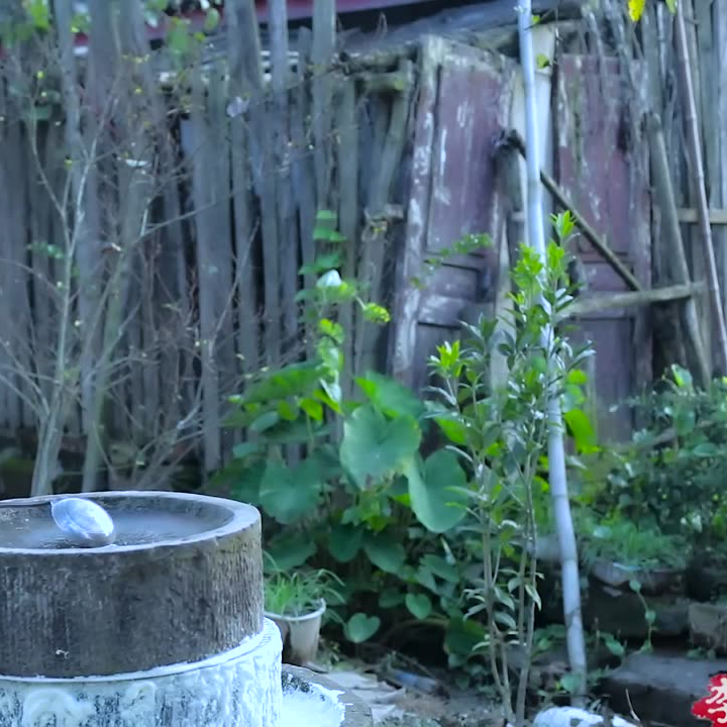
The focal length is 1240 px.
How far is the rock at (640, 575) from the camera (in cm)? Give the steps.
Endpoints: (585, 566), (682, 580)
Actual span: about 38.7 cm
Apparent span = sqrt((682 - 585)^2 + (580 - 566)^2) = 98 px
Depth = focal length * actual span / apparent span = 1240 * 38.7 / 98 = 489.7 cm
